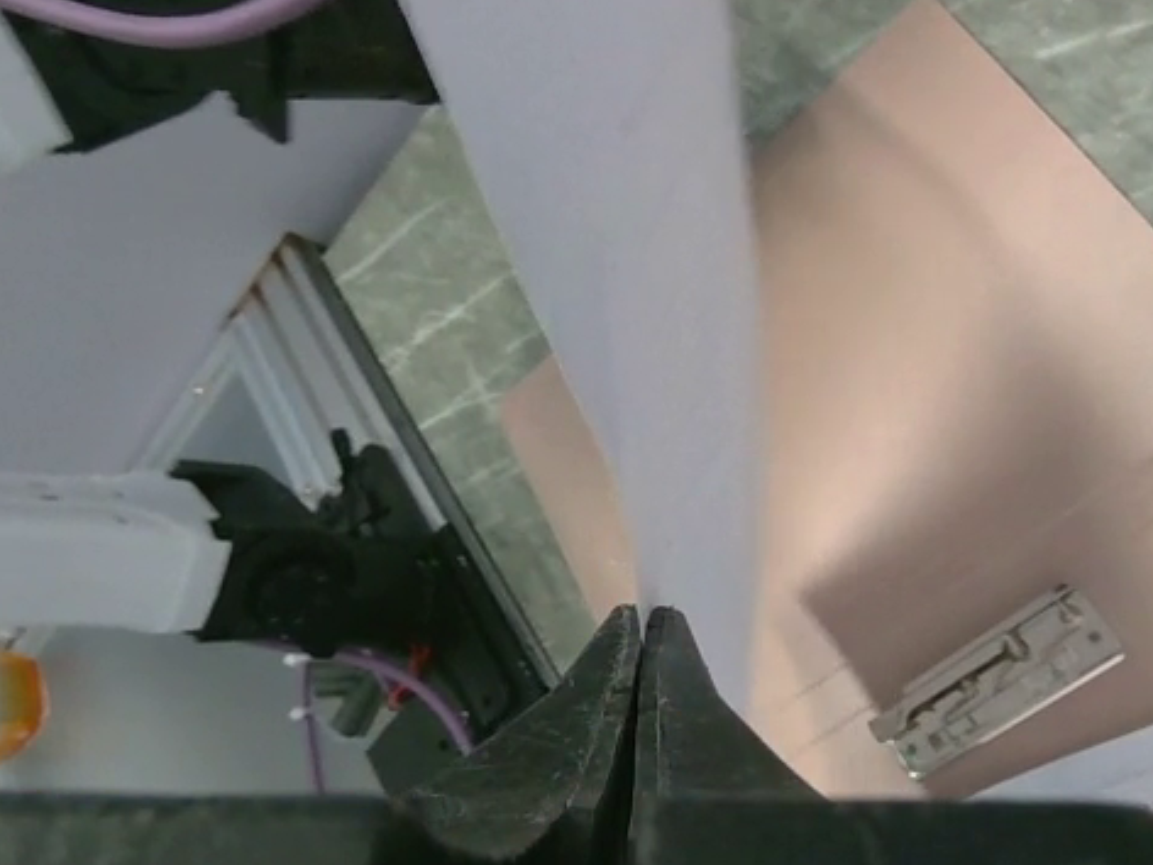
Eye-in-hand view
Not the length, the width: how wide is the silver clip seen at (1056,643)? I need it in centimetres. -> About 3.5 centimetres.
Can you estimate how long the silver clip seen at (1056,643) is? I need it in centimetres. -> About 9.9 centimetres.
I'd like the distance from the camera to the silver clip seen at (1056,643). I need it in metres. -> About 0.371 metres.
